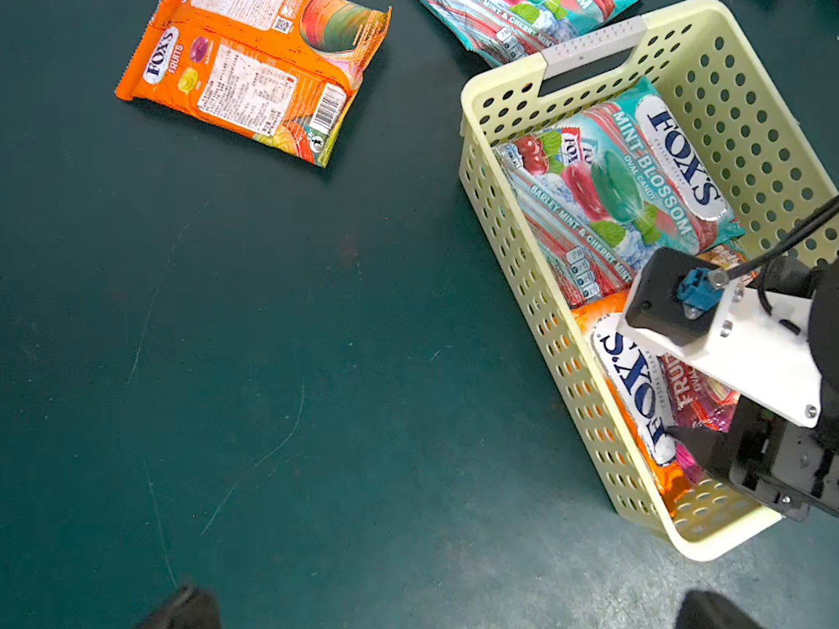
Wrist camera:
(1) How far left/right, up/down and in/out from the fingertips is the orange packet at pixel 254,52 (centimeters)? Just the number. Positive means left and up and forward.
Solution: [14.1, 10.2, 34.6]
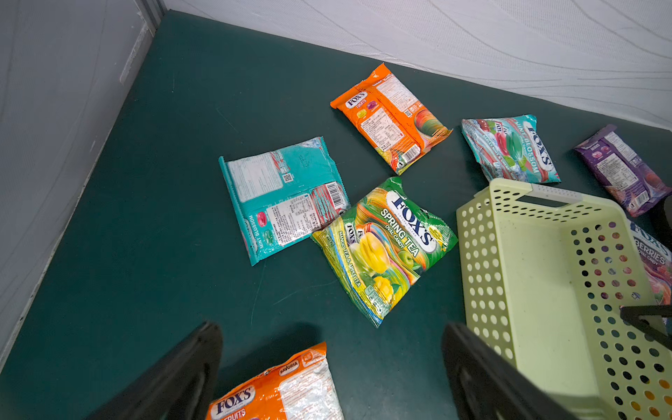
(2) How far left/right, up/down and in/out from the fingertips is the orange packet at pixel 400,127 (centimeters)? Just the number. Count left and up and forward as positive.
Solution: [-11.0, 1.8, 33.0]
